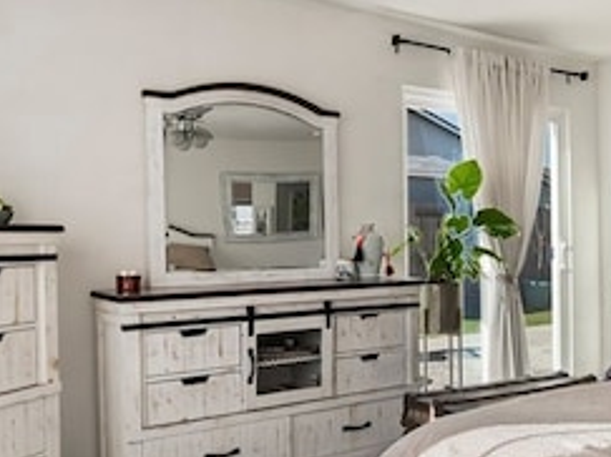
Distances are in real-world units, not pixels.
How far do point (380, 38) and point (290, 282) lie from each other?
155cm

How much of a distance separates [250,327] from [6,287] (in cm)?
99

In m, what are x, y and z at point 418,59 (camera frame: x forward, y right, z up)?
(4.52, 0.71, 1.03)

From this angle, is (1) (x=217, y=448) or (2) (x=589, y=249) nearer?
(1) (x=217, y=448)

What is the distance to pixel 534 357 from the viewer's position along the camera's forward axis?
500cm

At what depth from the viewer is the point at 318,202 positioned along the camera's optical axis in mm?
4071

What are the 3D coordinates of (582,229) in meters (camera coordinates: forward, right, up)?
(5.15, 2.00, -0.01)

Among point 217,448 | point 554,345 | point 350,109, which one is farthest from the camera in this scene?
point 554,345

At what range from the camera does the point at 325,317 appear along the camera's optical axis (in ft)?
11.8

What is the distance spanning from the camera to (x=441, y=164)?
4.65m

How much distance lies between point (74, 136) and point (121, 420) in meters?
1.26

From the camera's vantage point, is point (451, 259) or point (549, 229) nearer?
point (451, 259)

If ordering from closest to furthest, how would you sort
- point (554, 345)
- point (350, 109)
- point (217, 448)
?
point (217, 448) < point (350, 109) < point (554, 345)

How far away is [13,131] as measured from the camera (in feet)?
11.1

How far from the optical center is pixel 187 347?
324 centimetres

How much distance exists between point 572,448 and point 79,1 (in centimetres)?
295

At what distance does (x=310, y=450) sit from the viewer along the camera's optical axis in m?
3.52

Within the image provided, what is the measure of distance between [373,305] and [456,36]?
6.34 feet

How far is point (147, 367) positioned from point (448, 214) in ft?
7.28

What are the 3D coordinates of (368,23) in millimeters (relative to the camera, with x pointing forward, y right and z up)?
(4334, 386, 1179)

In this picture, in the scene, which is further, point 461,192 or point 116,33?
point 461,192

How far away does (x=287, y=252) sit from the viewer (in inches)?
156

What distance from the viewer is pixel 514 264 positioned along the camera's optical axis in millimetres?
4579
